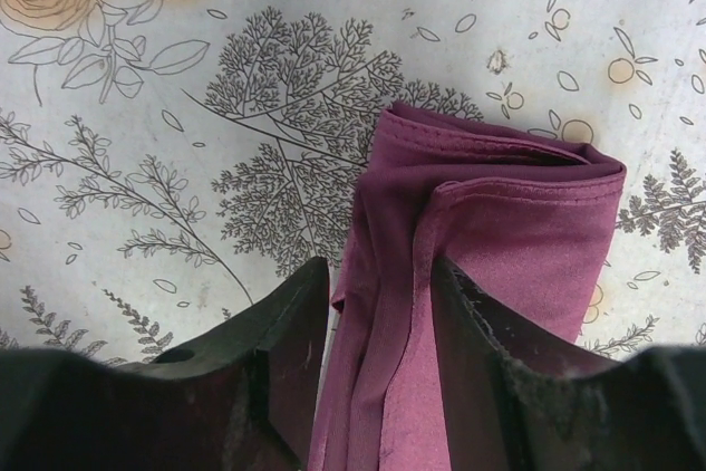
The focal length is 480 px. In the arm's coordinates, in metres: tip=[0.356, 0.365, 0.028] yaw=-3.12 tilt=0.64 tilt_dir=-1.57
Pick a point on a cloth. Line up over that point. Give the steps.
Cloth: pixel (490, 196)
Where the gripper would land: (378, 264)
Offset right in the picture ~ 0.034 m
Offset up in the picture ~ 0.021 m
Picture right, in the arm's axes = (cos(yaw), sin(yaw)) = (cos(-3.12), sin(-3.12)) = (-1.000, -0.022)
Picture up, in the arm's axes = (-sin(yaw), cos(yaw)) = (0.022, -1.000)
Move = offset right * picture right + offset up * picture up = 0.034 * (-1.000, -0.022) + 0.021 * (0.022, -1.000) = (-0.034, -0.022) m
Goal = tip + move = (0.356, 0.365) + (-0.034, -0.022) = (0.322, 0.343) m
Length of the move = sqrt((-0.034)**2 + (-0.022)**2) = 0.040 m
Already lined up (within 0.02 m)? 0.040 >= 0.02, so no
